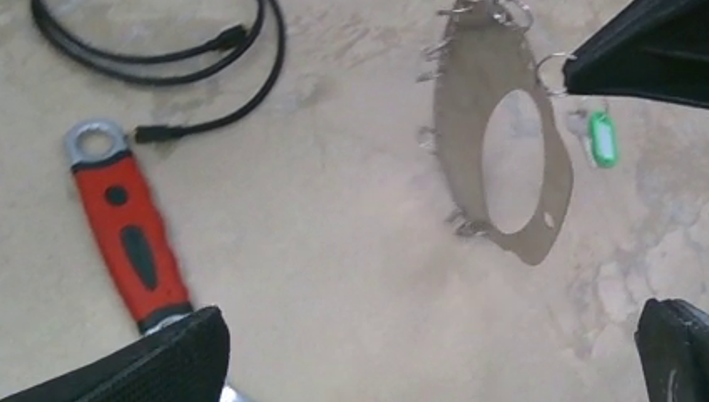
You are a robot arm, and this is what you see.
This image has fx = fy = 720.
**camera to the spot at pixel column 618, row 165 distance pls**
Roughly 525 mm.

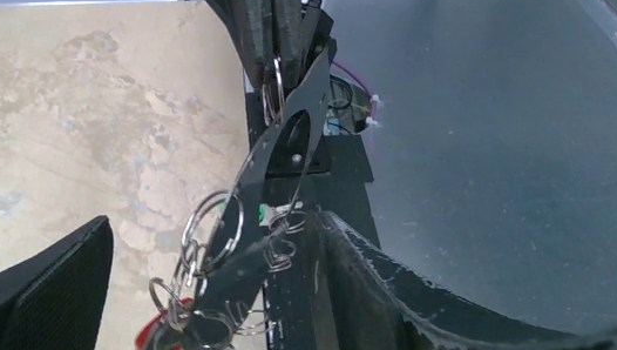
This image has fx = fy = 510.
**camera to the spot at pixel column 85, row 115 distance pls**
Roughly 555 mm.

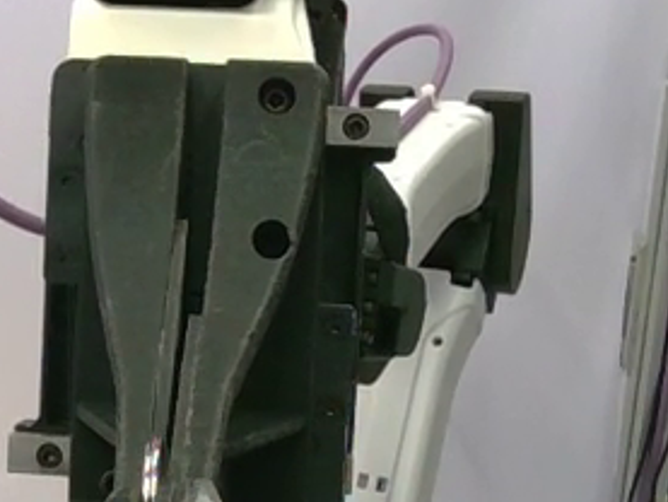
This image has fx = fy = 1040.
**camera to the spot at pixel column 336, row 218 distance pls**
Roughly 242 mm.

